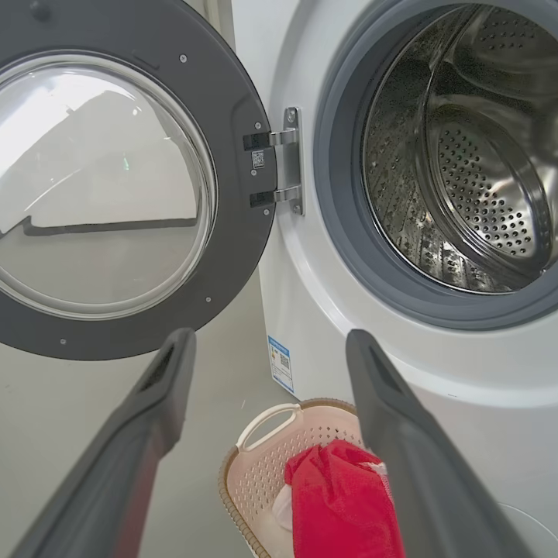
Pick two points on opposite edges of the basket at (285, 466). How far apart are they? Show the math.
Actual span ~ 20.1 cm
Edges: (242, 534), (329, 399)
Span in the image = sqrt((329 - 242)**2 + (534 - 399)**2) = 161 px
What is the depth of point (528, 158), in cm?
55.7
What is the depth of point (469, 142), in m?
0.598
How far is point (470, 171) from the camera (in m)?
0.609
